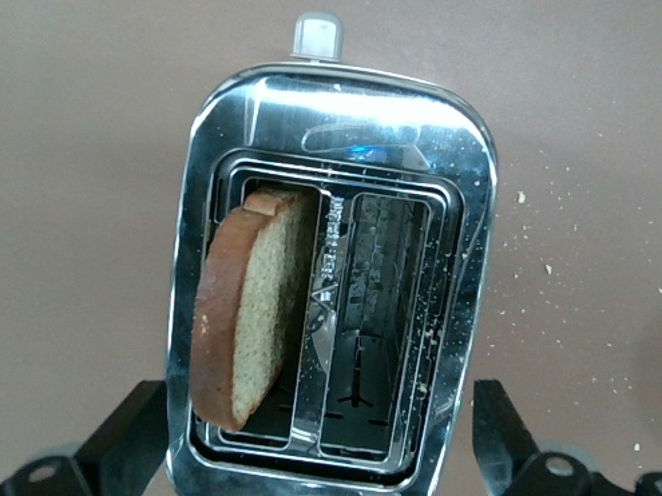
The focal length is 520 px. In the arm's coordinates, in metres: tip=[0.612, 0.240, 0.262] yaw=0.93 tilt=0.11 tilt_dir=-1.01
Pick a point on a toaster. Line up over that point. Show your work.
Toaster: at (331, 284)
Going straight down, the gripper lands at: (340, 291)
Error right in the picture ≈ -0.004 m
Error up in the picture ≈ 0.004 m
Picture right, in the arm's axes = (cos(yaw), sin(yaw)) = (cos(0.93), sin(0.93)) = (0.598, 0.802)
Picture up, in the arm's axes = (-sin(yaw), cos(yaw)) = (-0.802, 0.598)
Move = error right × picture right + error up × picture up = -0.004 × (0.598, 0.802) + 0.004 × (-0.802, 0.598) = (-0.006, -0.001) m
Goal = tip + move = (0.612, 0.240) + (-0.006, -0.001) = (0.606, 0.239) m
Length of the move = √((-0.006)² + (-0.001)²) = 0.006 m
Lined up already (within 0.02 m)? 0.006 < 0.02, so yes
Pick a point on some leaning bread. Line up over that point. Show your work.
Leaning bread: at (249, 302)
Going straight down, the gripper lands at: (340, 291)
Error right in the picture ≈ -0.036 m
Error up in the picture ≈ 0.008 m, after correcting for the viewing angle (in raw pixels, the point is below the landing spot)
Picture right, in the arm's axes = (cos(yaw), sin(yaw)) = (cos(0.93), sin(0.93)) = (0.598, 0.802)
Picture up, in the arm's axes = (-sin(yaw), cos(yaw)) = (-0.802, 0.598)
Move = error right × picture right + error up × picture up = -0.036 × (0.598, 0.802) + 0.008 × (-0.802, 0.598) = (-0.028, -0.024) m
Goal = tip + move = (0.612, 0.240) + (-0.028, -0.024) = (0.584, 0.216) m
Length of the move = √((-0.028)² + (-0.024)²) = 0.037 m
Lined up already (within 0.02 m)? 0.037 ≥ 0.02, so no
